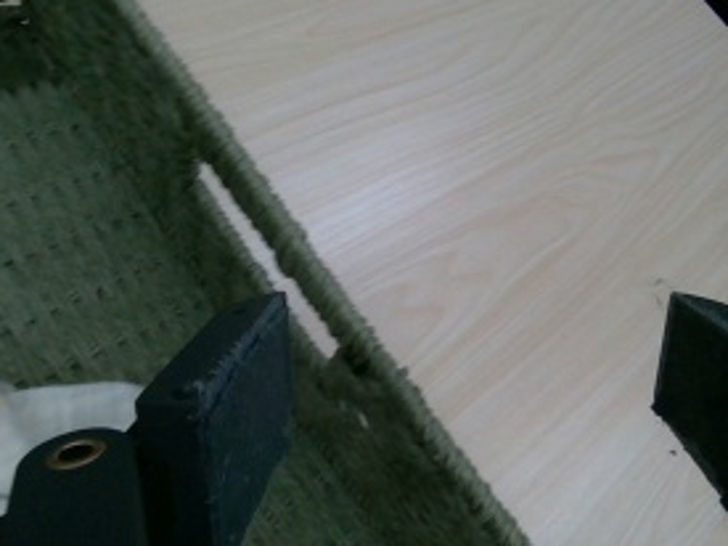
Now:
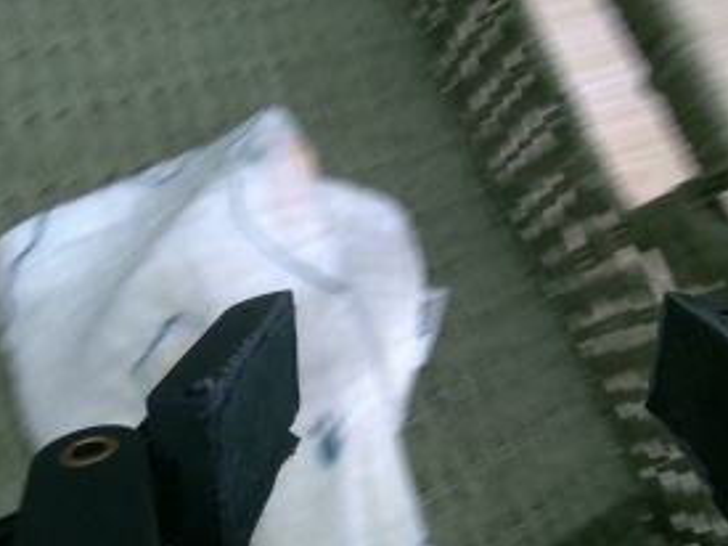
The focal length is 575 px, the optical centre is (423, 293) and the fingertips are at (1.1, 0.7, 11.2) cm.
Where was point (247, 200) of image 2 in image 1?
out of view
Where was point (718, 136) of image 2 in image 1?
[335, 316]
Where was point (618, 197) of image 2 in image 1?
[314, 357]
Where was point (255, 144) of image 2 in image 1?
out of view
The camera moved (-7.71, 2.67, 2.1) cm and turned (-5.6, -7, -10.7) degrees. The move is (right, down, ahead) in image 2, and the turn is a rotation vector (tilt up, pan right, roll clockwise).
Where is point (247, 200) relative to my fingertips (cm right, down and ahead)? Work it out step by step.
Same point in image 1: out of view, so can't triangulate
Depth: about 16.2 cm
Right of the camera = (x - centre x) * depth / focal length = (247 - 423) * 16.2 / 575 = -5.0 cm
Down from the camera = (y - centre y) * depth / focal length = (200 - 293) * 16.2 / 575 = -2.6 cm
Offset = (right, down, depth) - fingertips = (-5.0, -2.6, 16.2) - (1.1, 0.7, 11.2) = (-6.1, -3.3, 5.0) cm
Is that point where the fingertips would close? no
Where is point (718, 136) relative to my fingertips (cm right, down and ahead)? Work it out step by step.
Same point in image 1: (335, 316)
Lens distortion: small
With the camera's turn undone = (335, 316) rotated by (5.6, 7, 10.7) degrees = (408, 250)
Parallax in x = 408 - 718 = -310 px
Pixels from centre = 408 - 423 = -15 px
Depth = (focal length * move right - pixels from centre * move ahead) / parallax = (575 * (-7.71) - (-15) * 2.1) / (-310) = (-4433.25 - (-31.5)) / (-310) = -4401.75 / (-310) = 14.2 cm
Right of the camera = (x - centre x) * depth / focal length = (718 - 423) * 14.2 / 575 = 7.3 cm
Down from the camera = (y - centre y) * depth / focal length = (136 - 293) * 14.2 / 575 = -3.9 cm
Offset = (right, down, depth) - fingertips = (7.3, -3.9, 14.2) - (1.1, 0.7, 11.2) = (6.2, -4.6, 3.0) cm
Is that point where the fingertips would close? no
